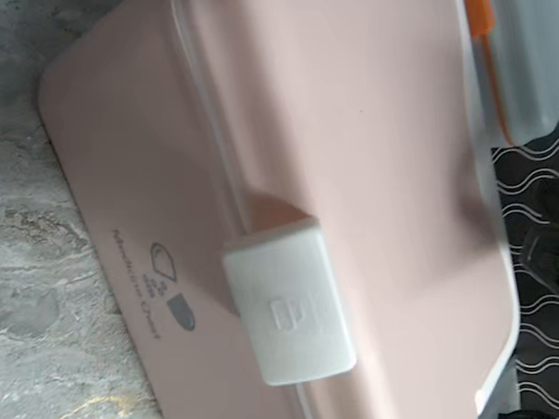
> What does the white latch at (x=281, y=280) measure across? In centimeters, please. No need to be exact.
3 cm
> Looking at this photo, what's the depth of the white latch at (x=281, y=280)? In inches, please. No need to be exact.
6 in
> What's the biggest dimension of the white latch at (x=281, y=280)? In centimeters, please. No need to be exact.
5 cm
